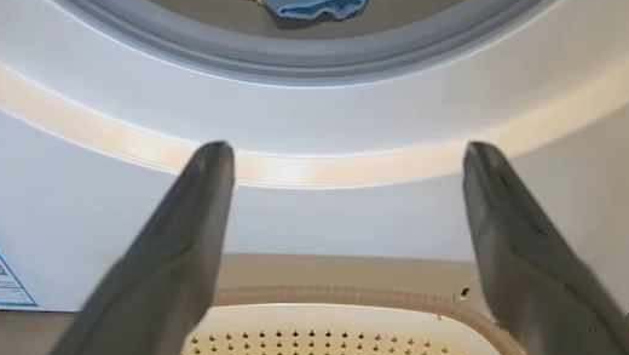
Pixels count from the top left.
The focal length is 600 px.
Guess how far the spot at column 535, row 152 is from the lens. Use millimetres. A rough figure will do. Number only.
357
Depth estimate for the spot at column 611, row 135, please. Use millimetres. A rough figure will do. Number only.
344
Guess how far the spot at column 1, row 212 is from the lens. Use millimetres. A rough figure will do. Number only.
437
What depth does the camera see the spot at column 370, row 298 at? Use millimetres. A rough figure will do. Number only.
446
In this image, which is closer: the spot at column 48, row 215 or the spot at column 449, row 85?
spot at column 449, row 85
